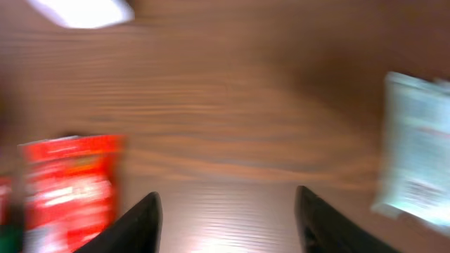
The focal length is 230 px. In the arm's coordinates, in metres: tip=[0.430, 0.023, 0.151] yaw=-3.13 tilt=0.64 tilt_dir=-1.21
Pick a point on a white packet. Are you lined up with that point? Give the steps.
White packet: pixel (415, 158)
Spot straight below the gripper: (260, 181)
Error right in the picture ≈ 0.147 m
Error up in the picture ≈ 0.025 m
Picture right, in the arm's axes = (cos(yaw), sin(yaw)) = (cos(-3.13), sin(-3.13)) = (-1.000, -0.012)
Picture up, in the arm's axes = (-sin(yaw), cos(yaw)) = (0.012, -1.000)
Move = error right × picture right + error up × picture up = 0.147 × (-1.000, -0.012) + 0.025 × (0.012, -1.000) = (-0.147, -0.027) m
Goal = tip + move = (0.430, 0.023) + (-0.147, -0.027) = (0.283, -0.004) m
Distance to move = √((-0.147)² + (-0.027)²) = 0.149 m
Lined up (within 0.02 m)? 0.149 ≥ 0.02, so no
